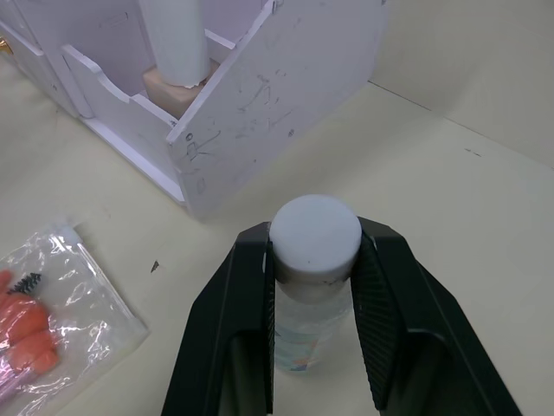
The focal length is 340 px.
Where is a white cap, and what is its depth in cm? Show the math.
Location: (314, 231)
Opposite edges: (315, 195), (315, 302)
Span in the image = 302 - 195 = 107 px
Real span ≈ 2.8 cm
Distance = focal length * real span / span in the image = 340 * 2.8 / 107 = 8.9 cm
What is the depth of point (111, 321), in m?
0.168
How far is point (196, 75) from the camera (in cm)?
15.0
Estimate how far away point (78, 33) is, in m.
0.194
